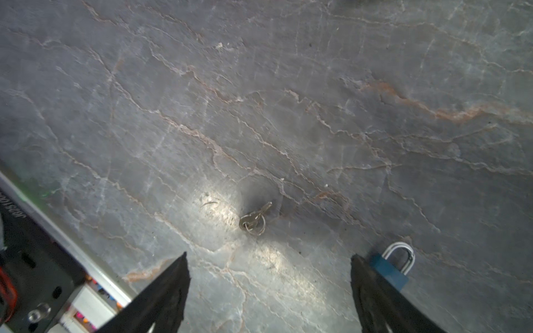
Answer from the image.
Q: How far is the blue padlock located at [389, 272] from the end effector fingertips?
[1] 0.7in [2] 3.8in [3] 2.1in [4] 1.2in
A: [2]
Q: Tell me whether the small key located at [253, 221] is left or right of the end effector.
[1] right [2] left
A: [2]
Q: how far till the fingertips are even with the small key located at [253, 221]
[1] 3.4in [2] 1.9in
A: [2]
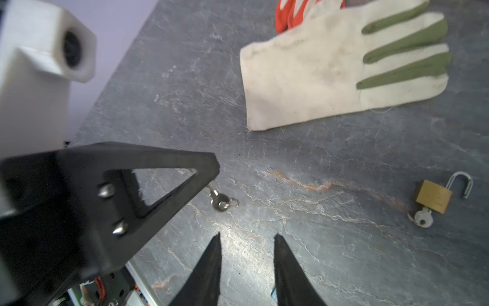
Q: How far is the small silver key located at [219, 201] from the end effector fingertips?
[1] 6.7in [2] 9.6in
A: [1]
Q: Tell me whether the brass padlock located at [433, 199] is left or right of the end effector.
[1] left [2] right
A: [2]
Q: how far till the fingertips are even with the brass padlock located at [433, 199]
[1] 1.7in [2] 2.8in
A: [2]
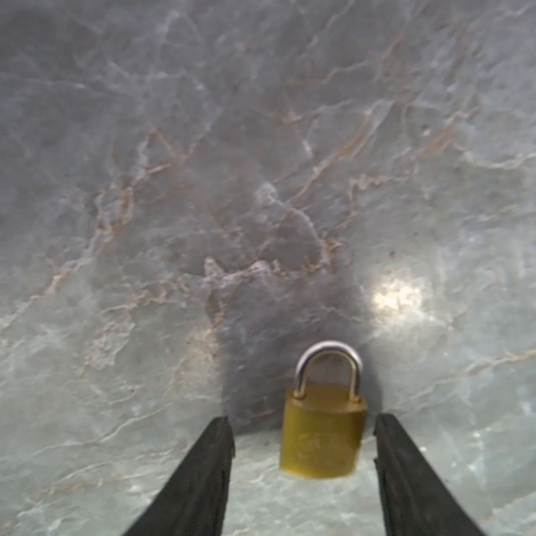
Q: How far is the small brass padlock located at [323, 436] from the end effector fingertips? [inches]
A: 0.4in.
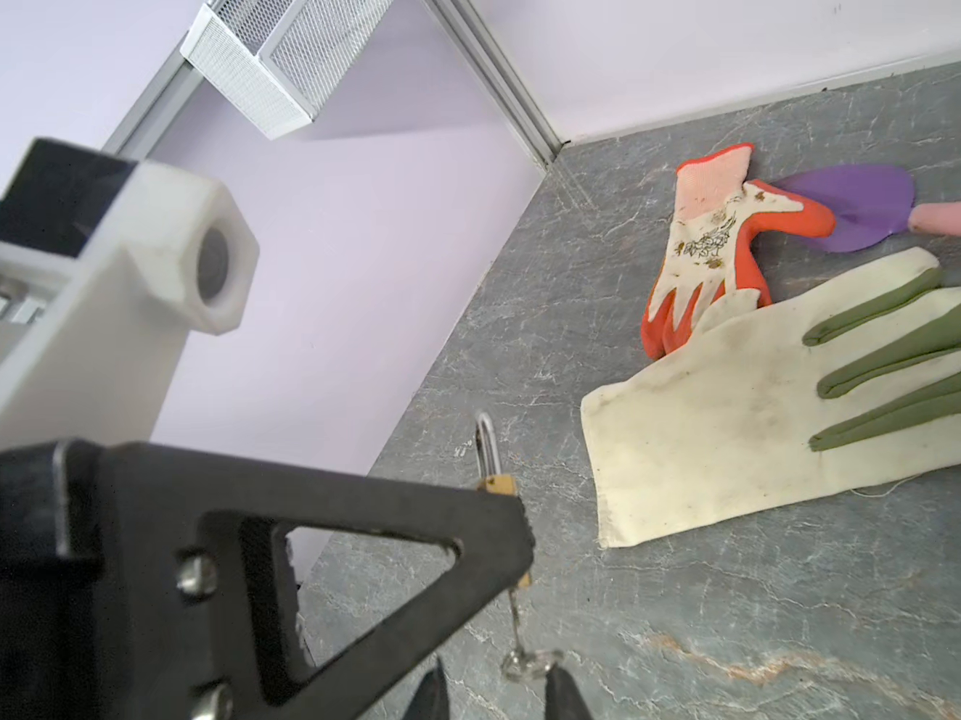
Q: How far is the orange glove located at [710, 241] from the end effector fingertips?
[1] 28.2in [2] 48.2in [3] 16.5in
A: [3]
